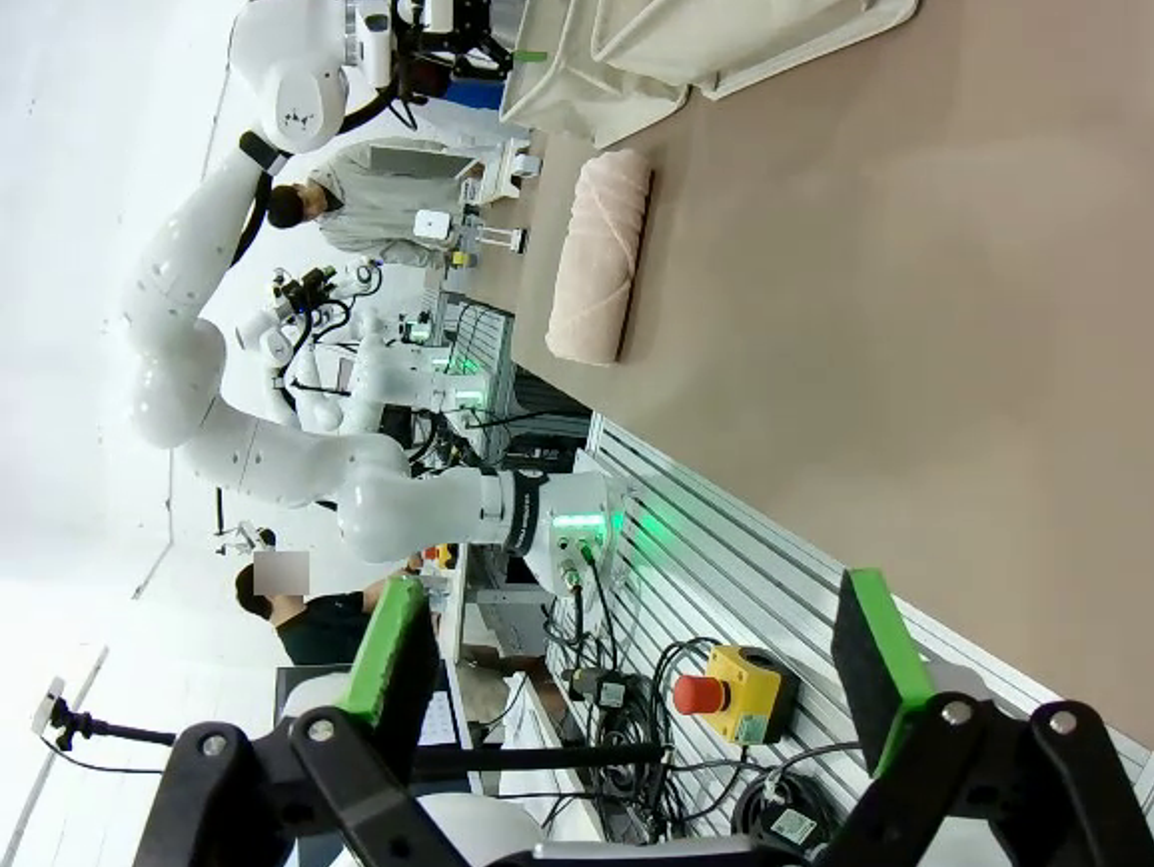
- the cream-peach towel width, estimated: 3.0 inches
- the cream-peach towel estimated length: 8.4 inches
